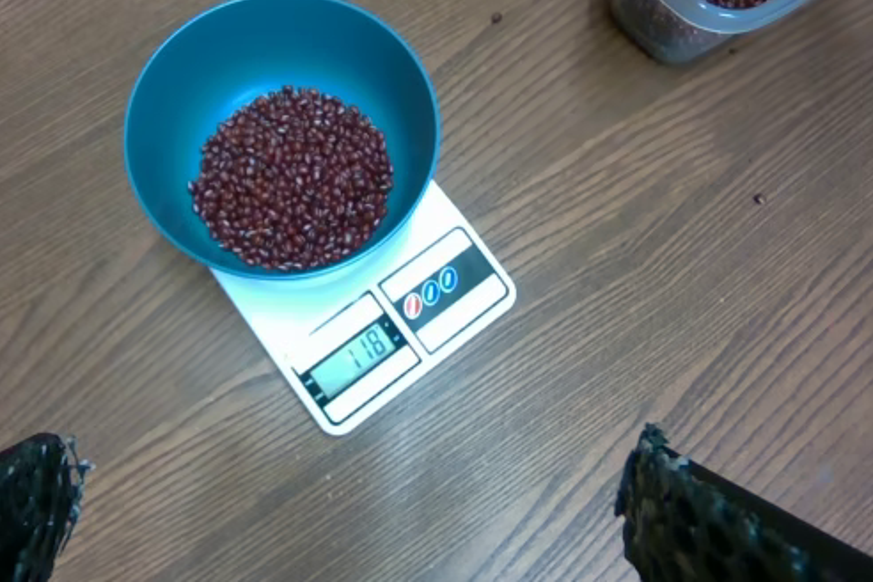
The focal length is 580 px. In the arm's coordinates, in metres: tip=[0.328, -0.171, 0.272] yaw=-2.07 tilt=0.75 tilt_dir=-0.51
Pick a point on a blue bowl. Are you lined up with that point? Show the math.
Blue bowl: at (274, 39)
Where the gripper would land if it went straight down: (345, 445)
Offset right in the picture: about -0.046 m
Offset up in the picture: about 0.235 m
Picture right, in the arm's axes = (cos(yaw), sin(yaw)) = (cos(-2.07), sin(-2.07)) = (-0.479, -0.878)
Picture up, in the arm's axes = (-sin(yaw), cos(yaw)) = (0.878, -0.479)
Move = offset right * picture right + offset up * picture up = -0.046 * (-0.479, -0.878) + 0.235 * (0.878, -0.479) = (0.228, -0.072) m
New position = tip + move = (0.328, -0.171) + (0.228, -0.072) = (0.556, -0.243) m
Distance to move = sqrt(0.228^2 + (-0.072)^2) = 0.239 m
Lined up (within 0.02 m)? 0.239 >= 0.02, so no
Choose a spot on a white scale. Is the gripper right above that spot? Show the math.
White scale: at (361, 325)
Where the gripper would land if it went straight down: (345, 445)
Offset right in the picture: about 0.009 m
Offset up in the picture: about 0.072 m
Picture right, in the arm's axes = (cos(yaw), sin(yaw)) = (cos(-2.07), sin(-2.07)) = (-0.479, -0.878)
Picture up, in the arm's axes = (-sin(yaw), cos(yaw)) = (0.878, -0.479)
Move = offset right * picture right + offset up * picture up = 0.009 * (-0.479, -0.878) + 0.072 * (0.878, -0.479) = (0.059, -0.042) m
New position = tip + move = (0.328, -0.171) + (0.059, -0.042) = (0.387, -0.213) m
Distance to move = sqrt(0.059^2 + (-0.042)^2) = 0.072 m
Lined up (within 0.02 m)? 0.072 >= 0.02, so no
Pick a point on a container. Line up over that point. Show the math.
Container: at (680, 25)
Where the gripper would land if it went straight down: (345, 445)
Offset right in the picture: about 0.220 m
Offset up in the picture: about 0.268 m
Picture right, in the arm's axes = (cos(yaw), sin(yaw)) = (cos(-2.07), sin(-2.07)) = (-0.479, -0.878)
Picture up, in the arm's axes = (-sin(yaw), cos(yaw)) = (0.878, -0.479)
Move = offset right * picture right + offset up * picture up = 0.220 * (-0.479, -0.878) + 0.268 * (0.878, -0.479) = (0.130, -0.322) m
New position = tip + move = (0.328, -0.171) + (0.130, -0.322) = (0.458, -0.493) m
Distance to move = sqrt(0.130^2 + (-0.322)^2) = 0.347 m
Lined up before moving (within 0.02 m)? 0.347 >= 0.02, so no
